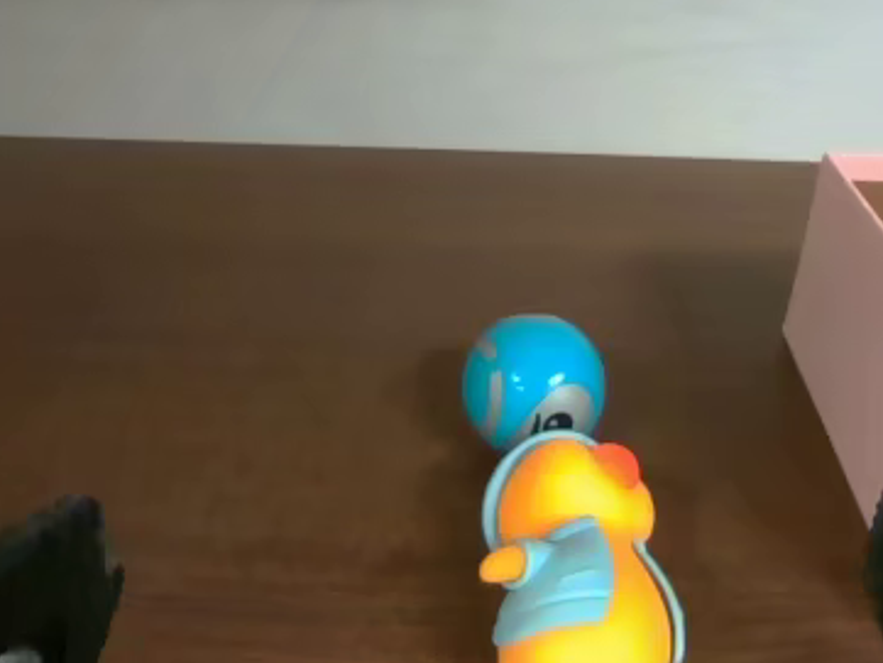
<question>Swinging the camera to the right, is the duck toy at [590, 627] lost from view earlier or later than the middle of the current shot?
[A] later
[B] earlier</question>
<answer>A</answer>
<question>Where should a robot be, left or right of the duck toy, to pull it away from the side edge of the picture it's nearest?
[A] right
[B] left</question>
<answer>B</answer>
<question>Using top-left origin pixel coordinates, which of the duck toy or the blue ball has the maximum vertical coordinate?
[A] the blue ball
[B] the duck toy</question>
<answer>B</answer>
